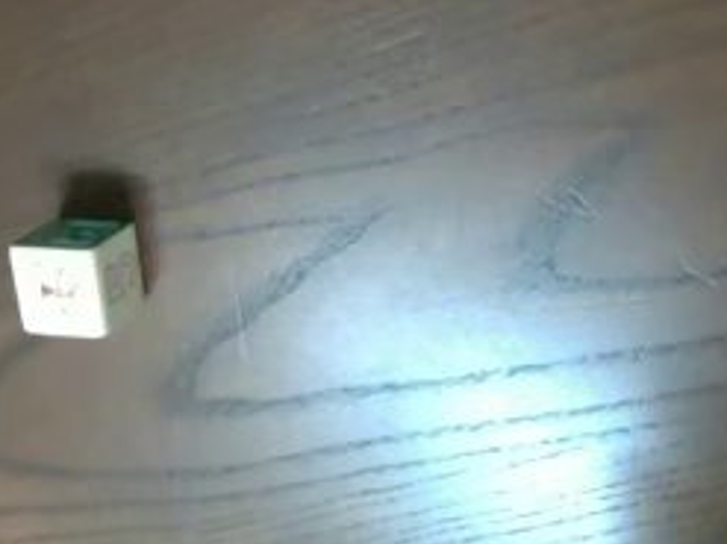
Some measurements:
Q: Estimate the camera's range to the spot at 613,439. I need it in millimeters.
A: 313
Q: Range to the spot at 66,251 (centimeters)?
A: 30.6
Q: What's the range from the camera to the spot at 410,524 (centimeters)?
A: 34.7
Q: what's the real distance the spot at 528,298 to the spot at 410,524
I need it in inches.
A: 4.0
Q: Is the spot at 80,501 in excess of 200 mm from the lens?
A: yes
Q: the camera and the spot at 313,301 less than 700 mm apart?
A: yes
